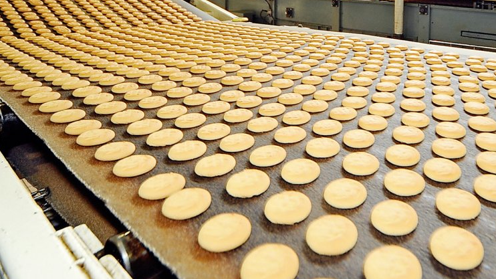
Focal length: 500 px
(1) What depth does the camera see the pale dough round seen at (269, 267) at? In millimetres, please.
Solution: Roughly 472 millimetres from the viewpoint.
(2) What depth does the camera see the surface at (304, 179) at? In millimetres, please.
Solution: Roughly 540 millimetres from the viewpoint.
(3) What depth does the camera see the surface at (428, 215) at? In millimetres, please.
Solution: Roughly 510 millimetres from the viewpoint.
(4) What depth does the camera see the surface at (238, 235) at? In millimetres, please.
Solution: Roughly 493 millimetres from the viewpoint.
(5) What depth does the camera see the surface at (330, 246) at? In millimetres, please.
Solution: Roughly 485 millimetres from the viewpoint.
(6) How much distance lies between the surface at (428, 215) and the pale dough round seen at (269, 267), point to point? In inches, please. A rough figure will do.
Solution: Around 7 inches, point to point.
